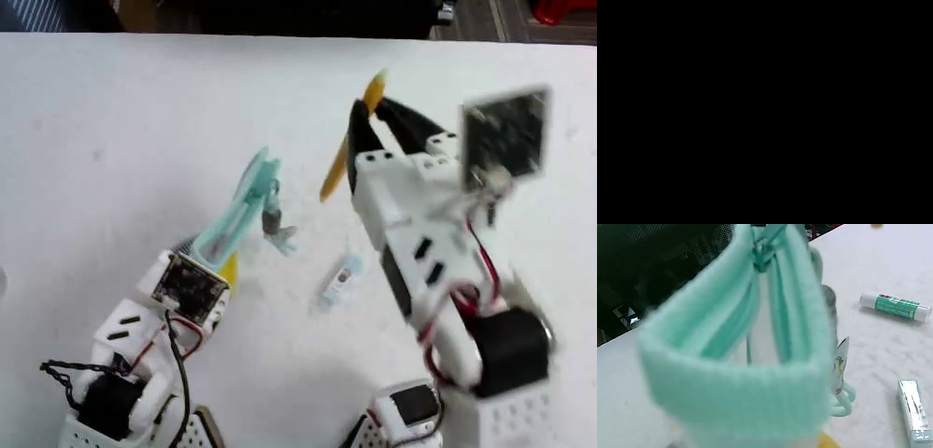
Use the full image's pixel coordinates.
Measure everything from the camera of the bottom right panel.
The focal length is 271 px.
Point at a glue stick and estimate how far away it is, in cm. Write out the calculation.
Position in the image: (895, 306)
Endpoints: (860, 296), (930, 315)
Span in pixels = sqrt((930 - 860)^2 + (315 - 296)^2) = 73 px
True span ≈ 8.2 cm
Depth = focal length * true span / span in pixels = 271 * 8.2 / 73 = 30.4 cm
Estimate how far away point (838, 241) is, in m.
0.483
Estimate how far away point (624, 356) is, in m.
0.438
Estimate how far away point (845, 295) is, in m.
0.381
